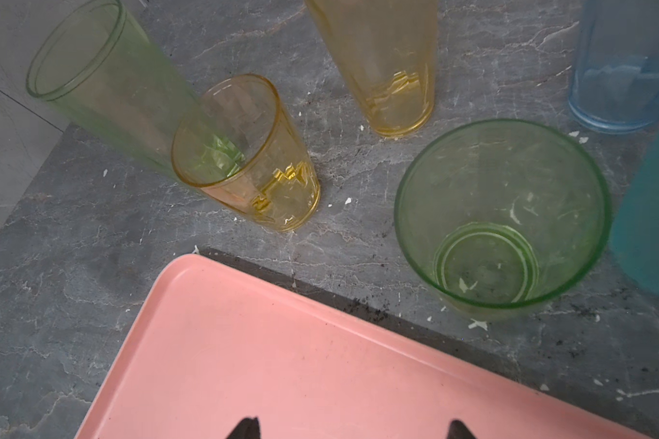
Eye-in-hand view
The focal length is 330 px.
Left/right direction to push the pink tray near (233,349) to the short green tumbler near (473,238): right.
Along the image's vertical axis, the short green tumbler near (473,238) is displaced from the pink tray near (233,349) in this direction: up.
